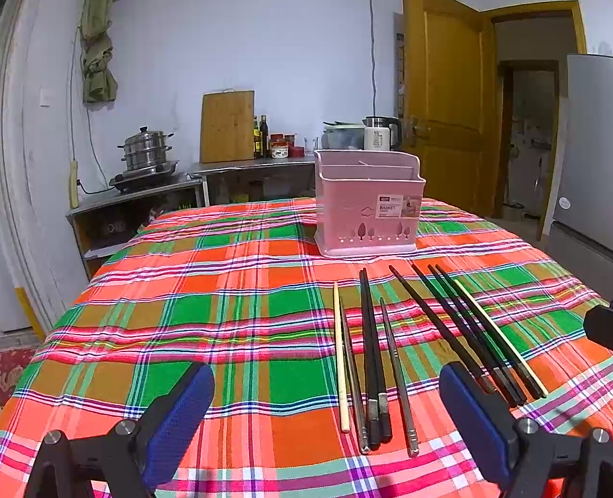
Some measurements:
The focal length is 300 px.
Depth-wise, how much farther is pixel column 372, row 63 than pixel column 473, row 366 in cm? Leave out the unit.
150.8

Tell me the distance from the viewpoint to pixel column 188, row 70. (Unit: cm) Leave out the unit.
145.8

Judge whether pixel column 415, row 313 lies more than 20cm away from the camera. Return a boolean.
True

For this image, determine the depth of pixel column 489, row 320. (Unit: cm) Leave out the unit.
25.3

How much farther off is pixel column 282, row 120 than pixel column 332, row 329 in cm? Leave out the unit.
146.7

